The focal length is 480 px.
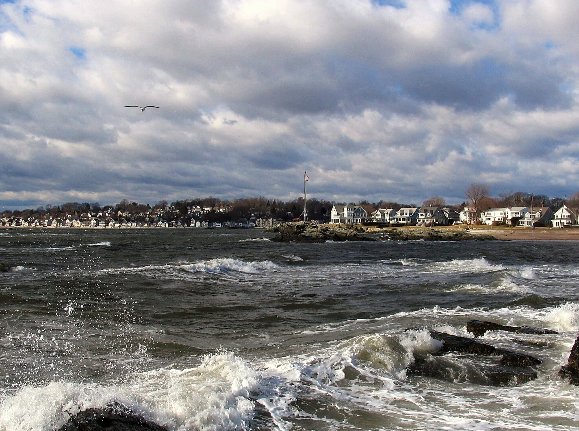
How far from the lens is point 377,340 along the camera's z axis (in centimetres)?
1049

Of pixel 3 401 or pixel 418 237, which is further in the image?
pixel 418 237

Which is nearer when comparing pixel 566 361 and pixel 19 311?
pixel 566 361

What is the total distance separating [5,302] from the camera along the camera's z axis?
1654 cm

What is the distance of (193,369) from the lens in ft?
29.5

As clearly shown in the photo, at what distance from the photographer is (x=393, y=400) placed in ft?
25.1

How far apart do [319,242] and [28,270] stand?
158 feet

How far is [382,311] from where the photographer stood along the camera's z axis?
15534 mm

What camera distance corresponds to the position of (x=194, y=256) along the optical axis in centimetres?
3921

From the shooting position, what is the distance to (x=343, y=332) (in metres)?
12.6

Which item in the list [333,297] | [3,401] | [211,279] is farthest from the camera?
[211,279]

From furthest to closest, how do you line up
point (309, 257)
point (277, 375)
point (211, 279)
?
point (309, 257)
point (211, 279)
point (277, 375)

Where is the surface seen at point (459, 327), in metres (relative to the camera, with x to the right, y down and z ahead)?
(4.62, 3.05, 12.56)

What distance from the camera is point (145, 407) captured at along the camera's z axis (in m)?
6.57

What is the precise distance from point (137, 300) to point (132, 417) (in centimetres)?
1195

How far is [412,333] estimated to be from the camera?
36.6 feet

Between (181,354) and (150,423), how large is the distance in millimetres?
4548

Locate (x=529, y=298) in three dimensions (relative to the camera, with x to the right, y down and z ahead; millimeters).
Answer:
(9160, 3169, 17601)

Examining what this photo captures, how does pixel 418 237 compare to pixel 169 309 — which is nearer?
pixel 169 309

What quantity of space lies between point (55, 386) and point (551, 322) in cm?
1271

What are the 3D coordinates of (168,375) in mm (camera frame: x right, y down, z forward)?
(-2181, 2919, 8714)

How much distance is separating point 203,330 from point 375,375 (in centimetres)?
572

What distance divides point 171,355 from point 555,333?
9.66 m
